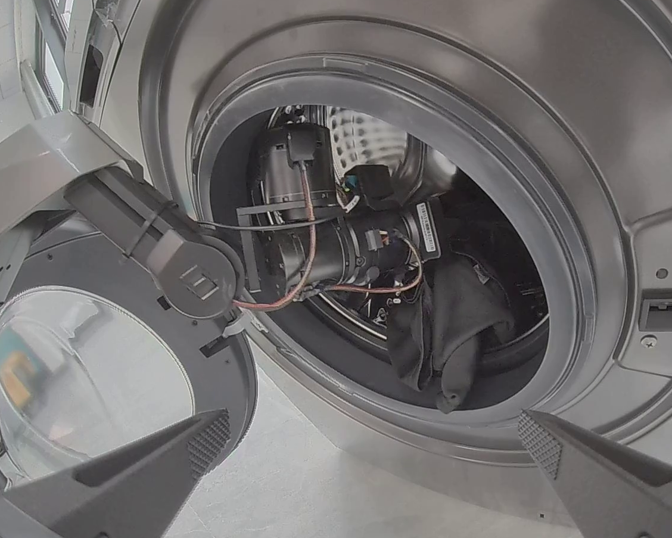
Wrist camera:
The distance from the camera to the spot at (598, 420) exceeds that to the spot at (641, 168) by 3 in.
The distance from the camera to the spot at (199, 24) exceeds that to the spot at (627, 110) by 3 in.
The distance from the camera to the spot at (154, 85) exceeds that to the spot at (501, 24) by 5 in.
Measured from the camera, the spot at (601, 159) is 3 in away.
